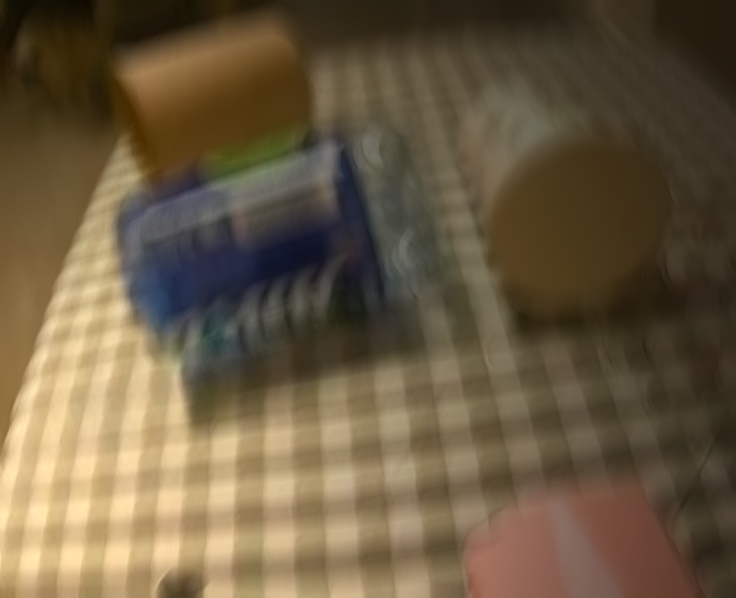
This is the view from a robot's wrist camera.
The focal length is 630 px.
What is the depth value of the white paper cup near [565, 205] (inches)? approx. 8.1 in
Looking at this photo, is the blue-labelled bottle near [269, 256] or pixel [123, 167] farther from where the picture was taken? pixel [123, 167]
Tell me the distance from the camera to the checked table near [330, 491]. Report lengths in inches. approx. 7.7 in
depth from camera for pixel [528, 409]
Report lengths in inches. approx. 8.0 in
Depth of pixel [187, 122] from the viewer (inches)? approx. 11.2 in
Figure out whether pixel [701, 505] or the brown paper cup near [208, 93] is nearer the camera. pixel [701, 505]
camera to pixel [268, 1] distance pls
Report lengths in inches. approx. 86.8 in
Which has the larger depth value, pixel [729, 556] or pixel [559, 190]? pixel [559, 190]
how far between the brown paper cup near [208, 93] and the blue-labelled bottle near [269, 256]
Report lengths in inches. approx. 5.0 in
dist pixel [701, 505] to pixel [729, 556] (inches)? approx. 0.8 in
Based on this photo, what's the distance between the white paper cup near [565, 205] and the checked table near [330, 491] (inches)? approx. 4.9 in
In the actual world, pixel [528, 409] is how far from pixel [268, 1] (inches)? approx. 93.3 in
